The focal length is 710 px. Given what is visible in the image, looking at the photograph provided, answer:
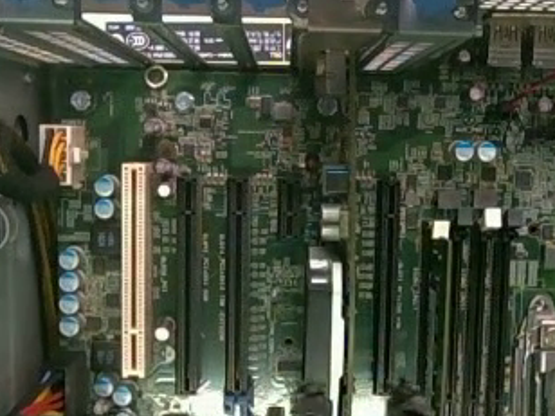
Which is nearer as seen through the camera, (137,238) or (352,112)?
(352,112)

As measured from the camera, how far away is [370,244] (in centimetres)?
29.5

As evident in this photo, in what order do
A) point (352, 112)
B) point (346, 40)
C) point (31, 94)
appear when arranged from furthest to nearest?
point (31, 94)
point (352, 112)
point (346, 40)

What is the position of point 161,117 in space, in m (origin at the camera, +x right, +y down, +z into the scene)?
(-0.047, -0.037, 0.292)

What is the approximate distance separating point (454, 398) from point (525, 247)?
7.1 centimetres

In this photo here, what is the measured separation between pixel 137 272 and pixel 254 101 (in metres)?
0.08

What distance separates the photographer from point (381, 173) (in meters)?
0.29

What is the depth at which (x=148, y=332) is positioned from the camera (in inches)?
11.54

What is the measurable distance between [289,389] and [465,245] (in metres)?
0.10

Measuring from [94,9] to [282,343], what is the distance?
0.17m

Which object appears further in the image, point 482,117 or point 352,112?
point 482,117

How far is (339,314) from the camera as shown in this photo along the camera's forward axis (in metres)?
0.23

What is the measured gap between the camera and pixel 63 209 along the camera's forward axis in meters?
0.30

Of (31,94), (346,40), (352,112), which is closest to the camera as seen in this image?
(346,40)

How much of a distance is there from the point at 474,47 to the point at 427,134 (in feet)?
0.13

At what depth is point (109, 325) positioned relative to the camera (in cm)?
29.9

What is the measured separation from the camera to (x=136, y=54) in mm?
252

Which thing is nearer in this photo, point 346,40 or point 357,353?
point 346,40

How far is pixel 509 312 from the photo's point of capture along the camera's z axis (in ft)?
0.97

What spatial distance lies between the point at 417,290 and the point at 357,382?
4.6 cm

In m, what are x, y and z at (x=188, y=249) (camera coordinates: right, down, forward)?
(-0.036, 0.017, 0.295)

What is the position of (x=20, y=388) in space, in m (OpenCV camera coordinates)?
(-0.098, 0.069, 0.280)

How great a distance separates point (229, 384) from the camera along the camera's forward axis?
0.30 meters
